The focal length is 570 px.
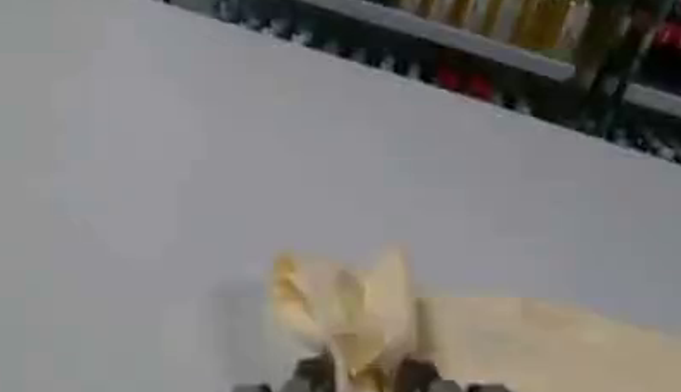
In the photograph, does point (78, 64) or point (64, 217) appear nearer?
point (64, 217)

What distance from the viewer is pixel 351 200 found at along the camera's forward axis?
14.14 inches

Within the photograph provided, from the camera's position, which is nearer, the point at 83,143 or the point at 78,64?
the point at 83,143

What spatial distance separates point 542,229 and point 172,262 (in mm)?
260

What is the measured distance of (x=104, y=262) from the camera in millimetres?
247

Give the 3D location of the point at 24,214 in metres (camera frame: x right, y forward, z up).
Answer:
(-0.147, 0.260, -0.009)

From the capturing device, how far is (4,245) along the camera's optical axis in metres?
0.239

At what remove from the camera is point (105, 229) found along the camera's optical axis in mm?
267

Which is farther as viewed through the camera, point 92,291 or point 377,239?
point 377,239

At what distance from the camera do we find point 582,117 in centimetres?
128.4

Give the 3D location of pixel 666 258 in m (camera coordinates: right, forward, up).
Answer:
(0.238, 0.415, -0.046)

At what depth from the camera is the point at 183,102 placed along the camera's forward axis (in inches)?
16.28

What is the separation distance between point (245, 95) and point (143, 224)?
8.00 inches

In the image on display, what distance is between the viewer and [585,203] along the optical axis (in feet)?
1.509

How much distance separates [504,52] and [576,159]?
81.9 cm

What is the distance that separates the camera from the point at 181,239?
0.909 ft

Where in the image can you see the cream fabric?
[346,300]

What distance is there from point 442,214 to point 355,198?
0.061 meters
